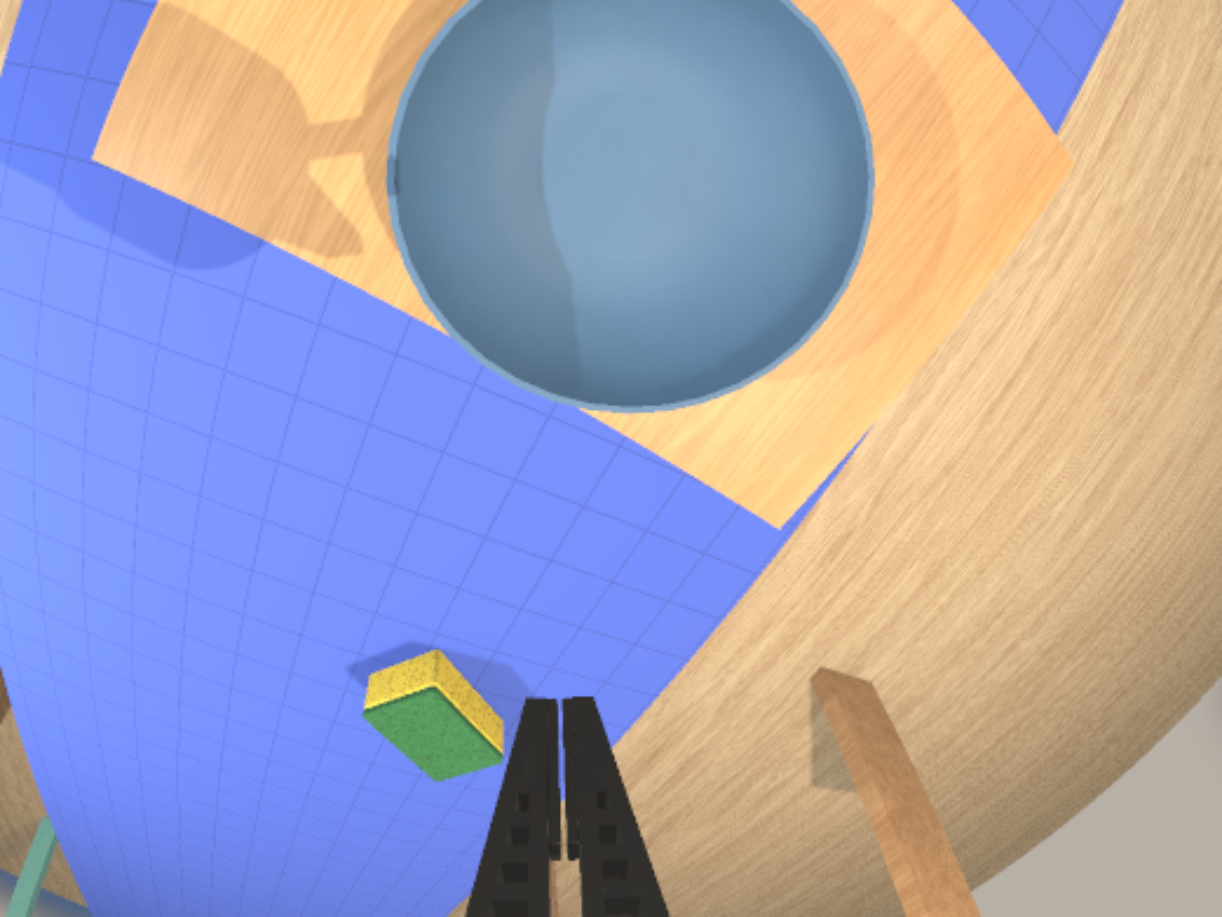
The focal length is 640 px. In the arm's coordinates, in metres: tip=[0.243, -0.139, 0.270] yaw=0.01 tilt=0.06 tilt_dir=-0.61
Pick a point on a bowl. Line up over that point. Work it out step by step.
Bowl: at (629, 181)
Going straight down, the gripper lands at: (531, 372)
Error right in the picture ≈ 0.044 m
Error up in the picture ≈ 0.089 m
Picture right, in the arm's axes = (cos(yaw), sin(yaw)) = (cos(0.01), sin(0.01)) = (1.000, 0.010)
Picture up, in the arm's axes = (-sin(yaw), cos(yaw)) = (-0.010, 1.000)
Move = error right × picture right + error up × picture up = 0.044 × (1.000, 0.010) + 0.089 × (-0.010, 1.000) = (0.043, 0.089) m
Target = tip + move = (0.243, -0.139) + (0.043, 0.089) = (0.286, -0.050) m
Length of the move = √(0.043² + 0.089²) = 0.099 m
Already lined up (within 0.02 m)? 0.099 ≥ 0.02, so no
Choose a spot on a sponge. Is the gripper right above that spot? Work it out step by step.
Sponge: at (435, 716)
Going straight down, the gripper lands at: (531, 372)
Error right in the picture ≈ -0.070 m
Error up in the picture ≈ -0.202 m
Picture right, in the arm's axes = (cos(yaw), sin(yaw)) = (cos(0.01), sin(0.01)) = (1.000, 0.010)
Picture up, in the arm's axes = (-sin(yaw), cos(yaw)) = (-0.010, 1.000)
Move = error right × picture right + error up × picture up = -0.070 × (1.000, 0.010) + (-0.202) × (-0.010, 1.000) = (-0.068, -0.203) m
Target = tip + move = (0.243, -0.139) + (-0.068, -0.203) = (0.175, -0.342) m
Length of the move = √((-0.068)² + (-0.203)²) = 0.214 m
Lined up (within 0.02 m)? 0.214 ≥ 0.02, so no
